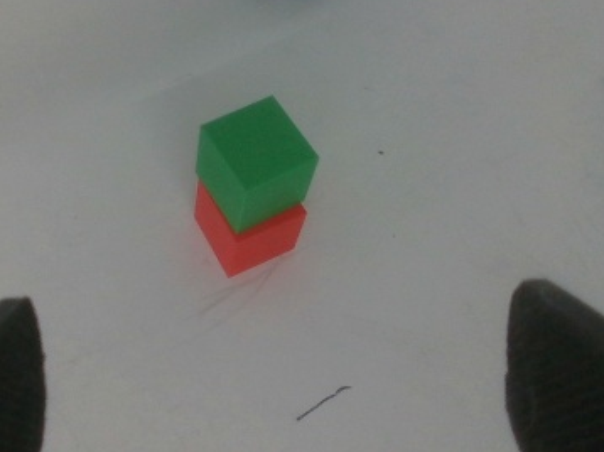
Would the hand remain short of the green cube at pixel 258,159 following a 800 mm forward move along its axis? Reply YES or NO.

NO.

